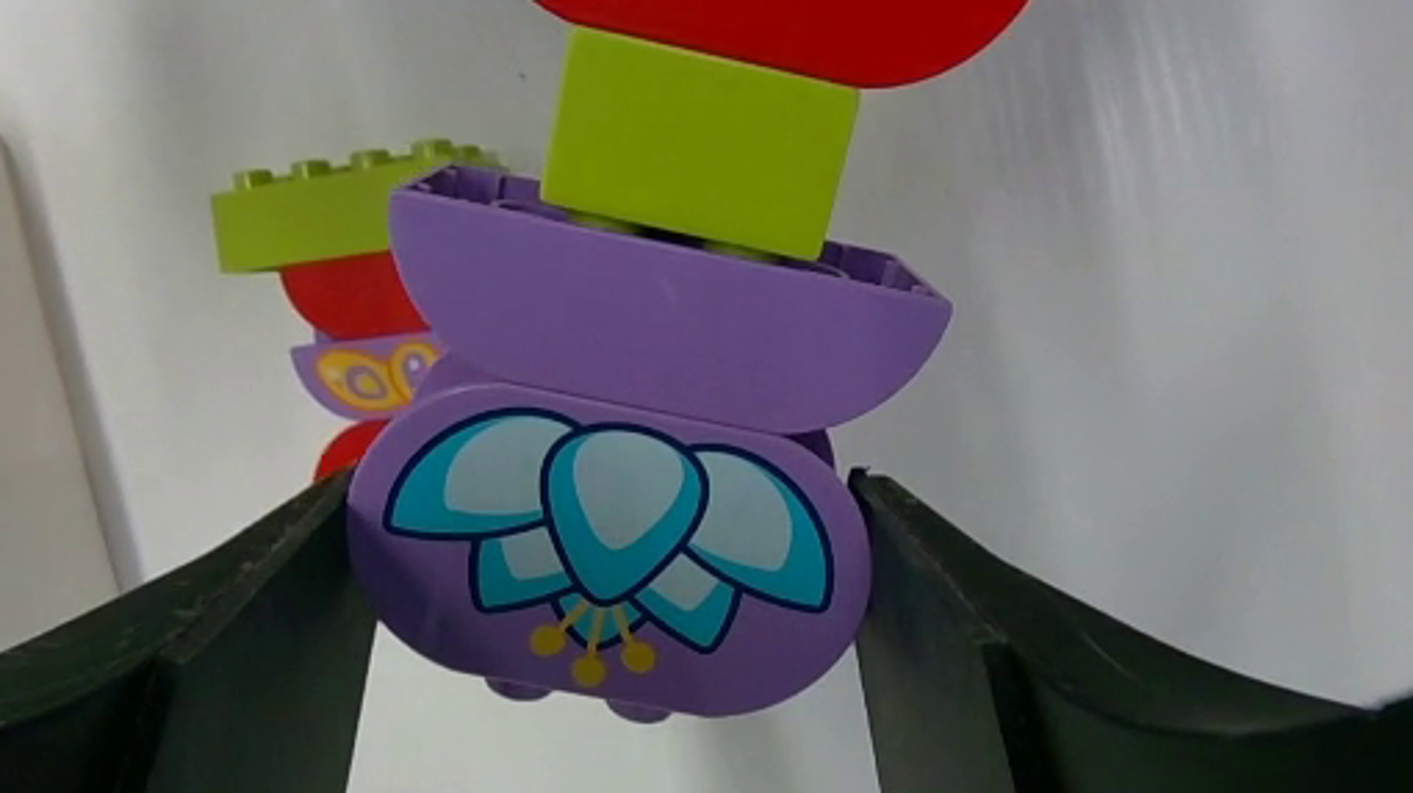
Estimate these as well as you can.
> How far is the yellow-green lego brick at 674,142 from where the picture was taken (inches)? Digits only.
4.5
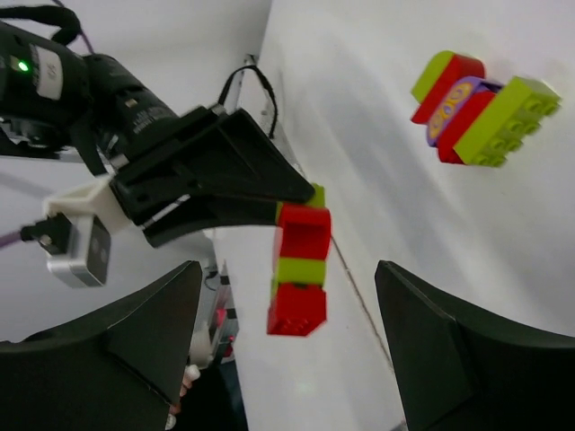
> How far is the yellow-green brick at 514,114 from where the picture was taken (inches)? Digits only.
9.1
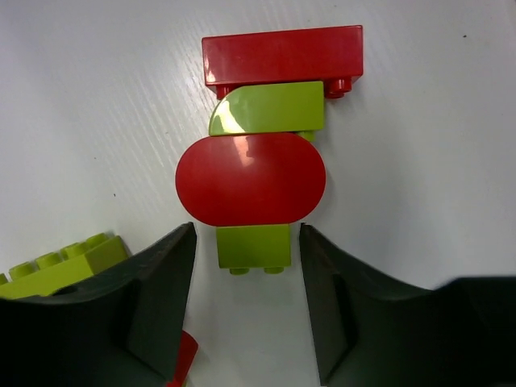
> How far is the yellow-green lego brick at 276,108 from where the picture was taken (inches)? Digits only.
5.0
